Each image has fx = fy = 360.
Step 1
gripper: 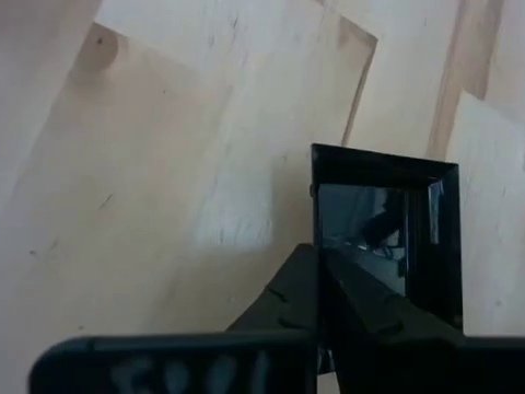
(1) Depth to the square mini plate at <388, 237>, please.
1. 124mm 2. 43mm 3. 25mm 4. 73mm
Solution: 1.
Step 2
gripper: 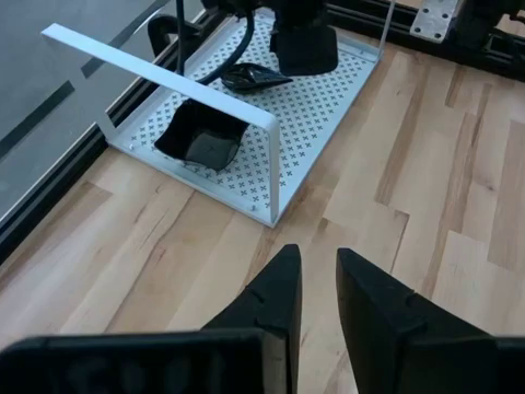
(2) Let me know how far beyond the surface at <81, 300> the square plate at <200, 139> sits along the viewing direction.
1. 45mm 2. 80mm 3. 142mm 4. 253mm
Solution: 2.
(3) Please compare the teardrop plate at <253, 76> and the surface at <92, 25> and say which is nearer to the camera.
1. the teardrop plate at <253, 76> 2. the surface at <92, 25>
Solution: 1.
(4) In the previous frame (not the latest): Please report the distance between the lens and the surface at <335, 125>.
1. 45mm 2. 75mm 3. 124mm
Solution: 3.
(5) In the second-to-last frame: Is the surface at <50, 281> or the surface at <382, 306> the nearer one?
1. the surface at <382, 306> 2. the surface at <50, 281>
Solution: 1.
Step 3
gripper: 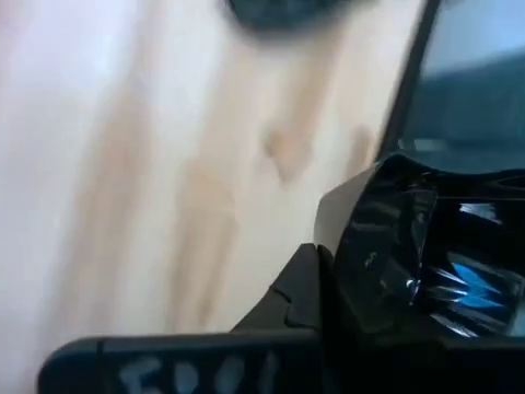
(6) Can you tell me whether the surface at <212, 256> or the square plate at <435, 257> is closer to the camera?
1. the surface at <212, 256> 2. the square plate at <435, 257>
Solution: 2.
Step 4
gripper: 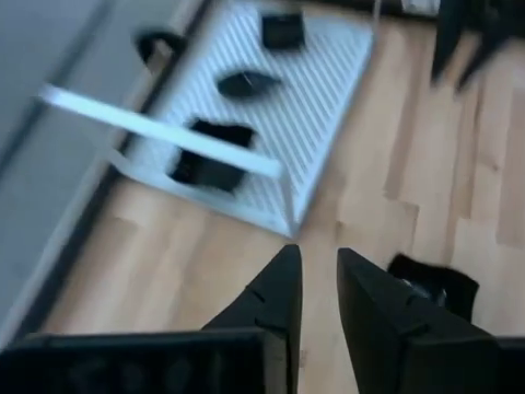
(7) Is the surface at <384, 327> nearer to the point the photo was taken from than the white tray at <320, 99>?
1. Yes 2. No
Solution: 1.
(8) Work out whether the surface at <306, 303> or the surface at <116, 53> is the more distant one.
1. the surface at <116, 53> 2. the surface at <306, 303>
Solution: 1.
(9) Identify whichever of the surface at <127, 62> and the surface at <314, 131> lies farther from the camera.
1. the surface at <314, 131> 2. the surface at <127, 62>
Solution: 2.
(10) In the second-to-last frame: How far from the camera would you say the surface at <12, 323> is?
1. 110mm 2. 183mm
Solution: 2.
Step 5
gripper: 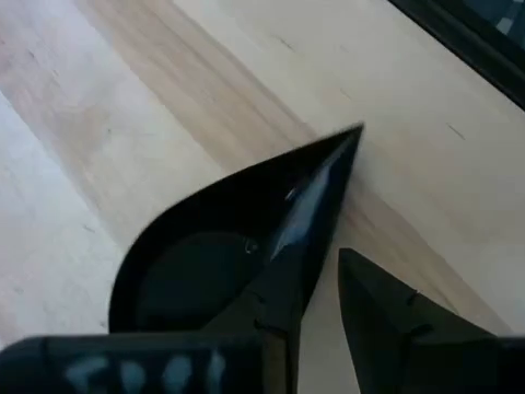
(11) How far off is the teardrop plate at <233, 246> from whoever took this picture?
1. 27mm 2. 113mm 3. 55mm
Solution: 2.
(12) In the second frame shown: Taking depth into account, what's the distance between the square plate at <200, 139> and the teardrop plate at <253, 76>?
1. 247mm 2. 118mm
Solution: 2.
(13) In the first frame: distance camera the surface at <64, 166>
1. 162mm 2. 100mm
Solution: 2.
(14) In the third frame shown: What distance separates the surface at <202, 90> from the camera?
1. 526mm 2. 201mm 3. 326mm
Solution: 2.
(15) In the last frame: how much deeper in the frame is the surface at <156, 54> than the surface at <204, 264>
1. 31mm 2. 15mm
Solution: 1.
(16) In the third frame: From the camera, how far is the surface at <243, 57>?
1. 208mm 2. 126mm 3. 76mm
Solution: 1.
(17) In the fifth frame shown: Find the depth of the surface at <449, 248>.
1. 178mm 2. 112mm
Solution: 2.
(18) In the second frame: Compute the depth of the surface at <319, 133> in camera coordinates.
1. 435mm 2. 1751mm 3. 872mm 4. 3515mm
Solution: 1.
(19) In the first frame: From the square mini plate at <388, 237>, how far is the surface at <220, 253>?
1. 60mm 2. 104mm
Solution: 1.
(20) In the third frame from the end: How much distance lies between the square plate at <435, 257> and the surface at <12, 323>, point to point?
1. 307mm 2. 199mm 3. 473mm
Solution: 2.
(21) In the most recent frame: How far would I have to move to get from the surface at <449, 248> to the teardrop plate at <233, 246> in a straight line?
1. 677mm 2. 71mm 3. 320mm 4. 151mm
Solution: 2.
